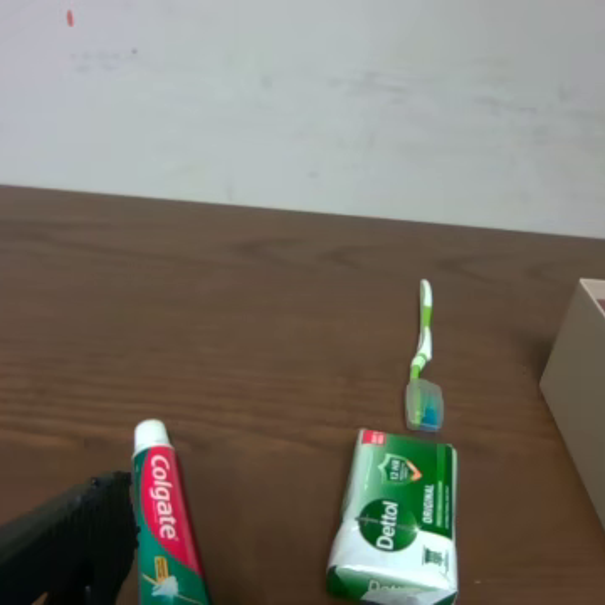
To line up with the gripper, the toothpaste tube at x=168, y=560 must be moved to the right in this image.
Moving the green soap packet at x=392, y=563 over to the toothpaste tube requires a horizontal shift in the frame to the left.
